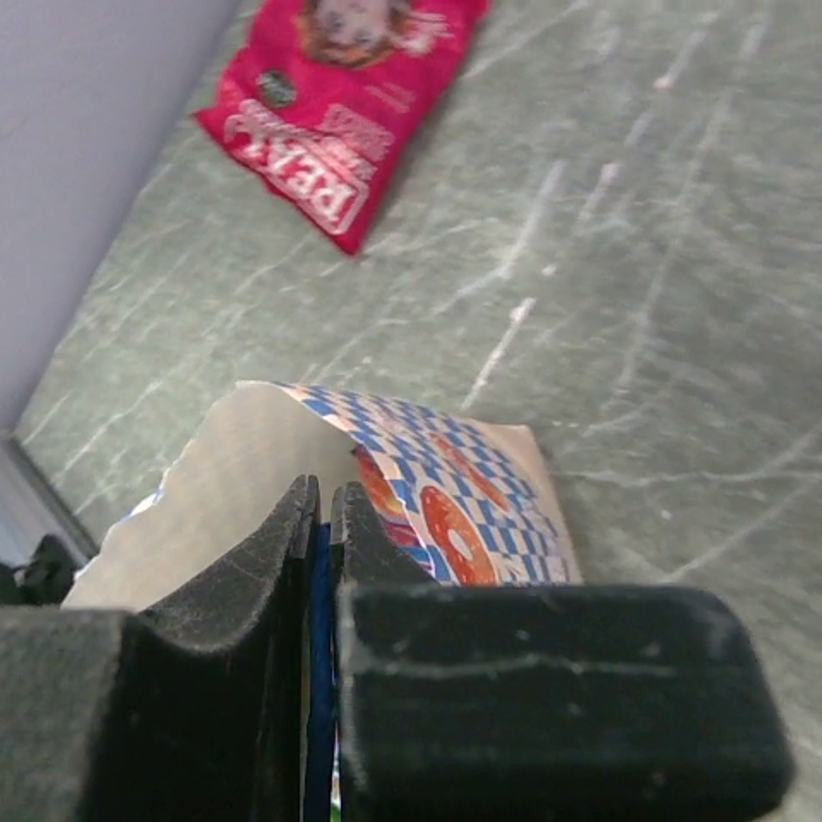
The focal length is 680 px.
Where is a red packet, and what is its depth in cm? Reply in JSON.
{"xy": [331, 84], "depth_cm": 55.9}
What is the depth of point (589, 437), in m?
0.465
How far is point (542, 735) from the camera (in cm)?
3.5
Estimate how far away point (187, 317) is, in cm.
70.5
